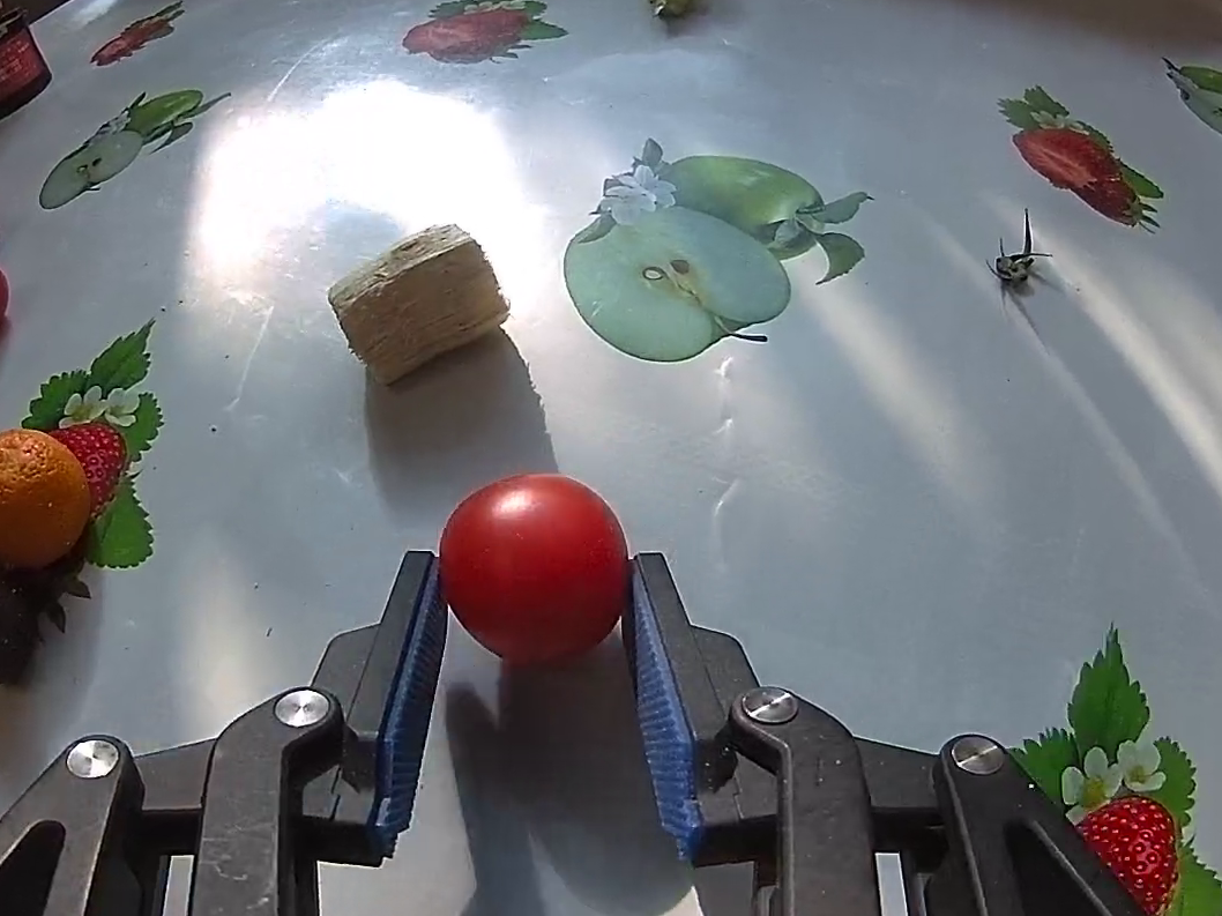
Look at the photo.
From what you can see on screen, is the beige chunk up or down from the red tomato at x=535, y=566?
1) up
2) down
1
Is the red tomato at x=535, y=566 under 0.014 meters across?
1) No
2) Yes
1
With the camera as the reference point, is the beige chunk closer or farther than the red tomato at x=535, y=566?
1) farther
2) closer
1
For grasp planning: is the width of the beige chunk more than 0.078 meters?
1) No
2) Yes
1
